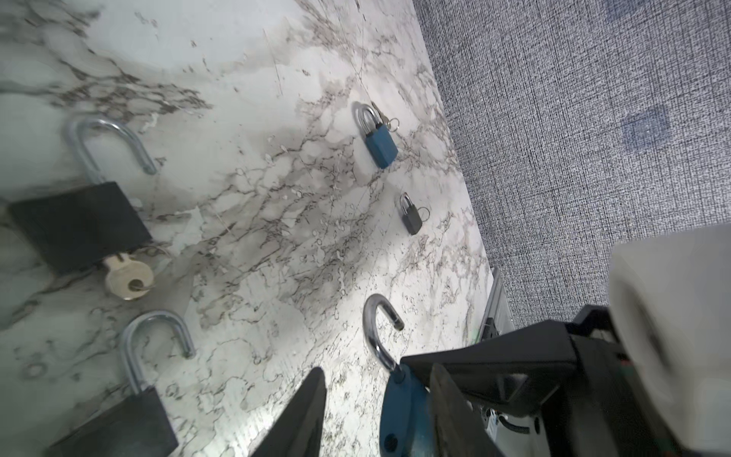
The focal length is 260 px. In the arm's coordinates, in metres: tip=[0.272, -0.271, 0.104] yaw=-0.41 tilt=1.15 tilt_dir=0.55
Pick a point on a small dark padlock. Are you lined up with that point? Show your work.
Small dark padlock: at (412, 219)
Spot straight below the gripper: (241, 369)
Gap right in the image: about 0.196 m
Gap up in the image: about 0.157 m
Image right, in the arm's axes = (cos(yaw), sin(yaw)) = (cos(-0.41), sin(-0.41)) = (0.917, -0.399)
Image up, in the arm's axes = (-sin(yaw), cos(yaw)) = (0.399, 0.917)
Move = gap right * image right + gap up * image up = 0.196 * (0.917, -0.399) + 0.157 * (0.399, 0.917) = (0.242, 0.066) m
Target = tip + move = (0.272, -0.271) + (0.242, 0.066) = (0.514, -0.205) m
Length of the move = sqrt(0.242^2 + 0.066^2) = 0.251 m
Lined up (within 0.02 m)? 0.251 >= 0.02, so no
